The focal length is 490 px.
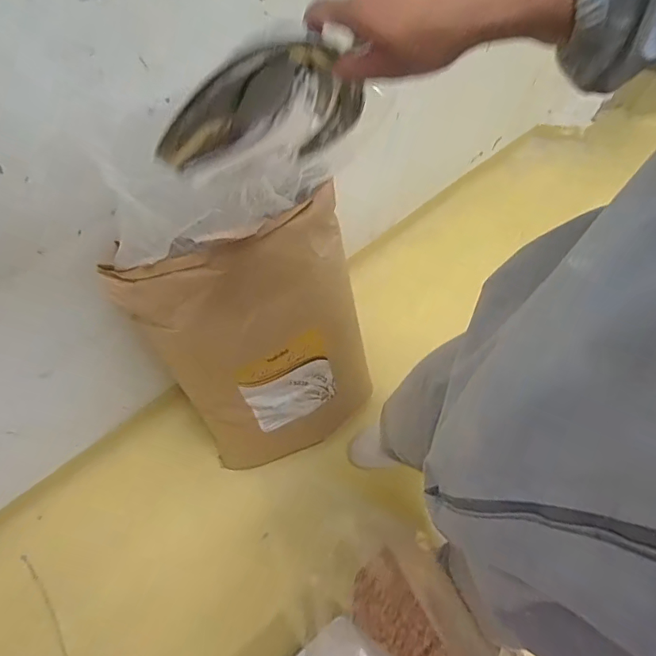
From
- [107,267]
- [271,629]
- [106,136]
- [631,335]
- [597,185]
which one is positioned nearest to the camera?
[631,335]

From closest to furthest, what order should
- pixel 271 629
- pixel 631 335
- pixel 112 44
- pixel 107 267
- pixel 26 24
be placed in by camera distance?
pixel 631 335
pixel 26 24
pixel 112 44
pixel 107 267
pixel 271 629

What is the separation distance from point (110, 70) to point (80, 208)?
0.670ft

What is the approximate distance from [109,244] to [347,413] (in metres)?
0.795

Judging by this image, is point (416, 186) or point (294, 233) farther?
point (416, 186)

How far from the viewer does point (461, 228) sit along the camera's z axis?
1.621m

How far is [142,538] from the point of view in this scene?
1447mm

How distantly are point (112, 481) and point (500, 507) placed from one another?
1.361 metres

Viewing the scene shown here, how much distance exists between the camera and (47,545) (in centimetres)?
133.9

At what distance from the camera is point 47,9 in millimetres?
517

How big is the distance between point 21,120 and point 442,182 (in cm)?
144.4

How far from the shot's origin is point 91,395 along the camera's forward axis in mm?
1086

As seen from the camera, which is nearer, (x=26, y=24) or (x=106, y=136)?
(x=26, y=24)

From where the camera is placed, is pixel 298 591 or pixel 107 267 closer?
pixel 107 267

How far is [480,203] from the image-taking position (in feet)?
5.316

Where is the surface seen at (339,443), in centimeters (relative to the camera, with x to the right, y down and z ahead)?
(3.6, 32.1, 135.6)

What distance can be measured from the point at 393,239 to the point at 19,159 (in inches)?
44.61

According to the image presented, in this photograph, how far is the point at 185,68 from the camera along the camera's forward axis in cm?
67.2

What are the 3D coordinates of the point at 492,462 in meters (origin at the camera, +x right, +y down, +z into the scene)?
(0.111, 0.090, 0.323)

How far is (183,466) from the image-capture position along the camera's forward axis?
1511 mm

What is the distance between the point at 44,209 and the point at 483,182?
1354 mm

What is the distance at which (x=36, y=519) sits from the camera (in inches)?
52.29

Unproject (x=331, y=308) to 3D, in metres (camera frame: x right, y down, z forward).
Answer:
(0.009, -0.042, 1.019)
